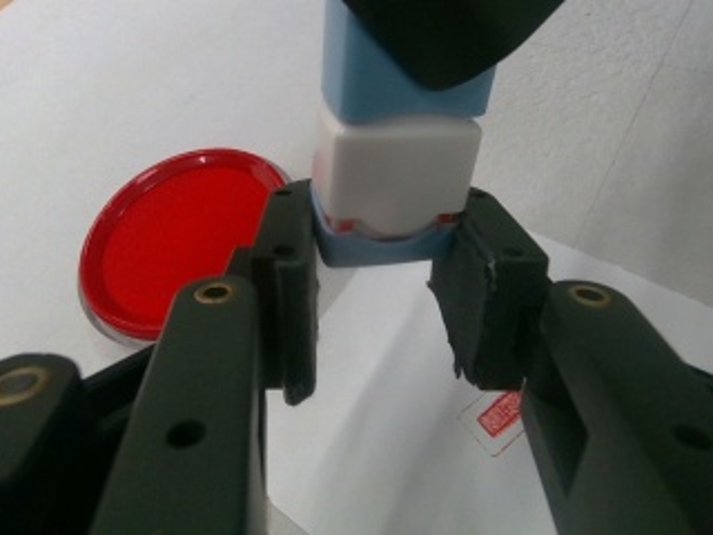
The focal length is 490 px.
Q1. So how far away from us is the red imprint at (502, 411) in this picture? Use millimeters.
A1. Approximately 128 mm

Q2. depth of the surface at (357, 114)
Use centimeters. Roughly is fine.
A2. Approximately 9 cm

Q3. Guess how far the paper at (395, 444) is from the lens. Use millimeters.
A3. Approximately 128 mm

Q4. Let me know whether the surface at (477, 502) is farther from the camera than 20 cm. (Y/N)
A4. N

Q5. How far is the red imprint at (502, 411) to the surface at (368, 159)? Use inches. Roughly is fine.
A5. Approximately 3 in

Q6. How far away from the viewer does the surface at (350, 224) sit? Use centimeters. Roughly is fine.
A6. Approximately 9 cm

